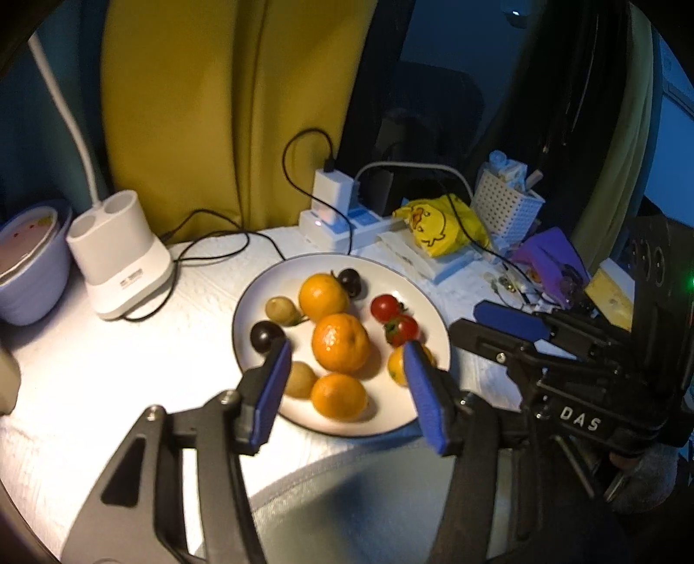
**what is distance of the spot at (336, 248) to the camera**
30.4 cm

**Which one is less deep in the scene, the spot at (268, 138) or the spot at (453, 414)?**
the spot at (453, 414)

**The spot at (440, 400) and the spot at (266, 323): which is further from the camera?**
the spot at (266, 323)

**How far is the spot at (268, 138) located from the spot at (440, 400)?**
27.6 cm

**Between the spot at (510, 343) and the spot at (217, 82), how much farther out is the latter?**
3.8 cm

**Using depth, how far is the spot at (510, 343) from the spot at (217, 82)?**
28.6 cm

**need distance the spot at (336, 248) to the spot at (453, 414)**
25.2 cm

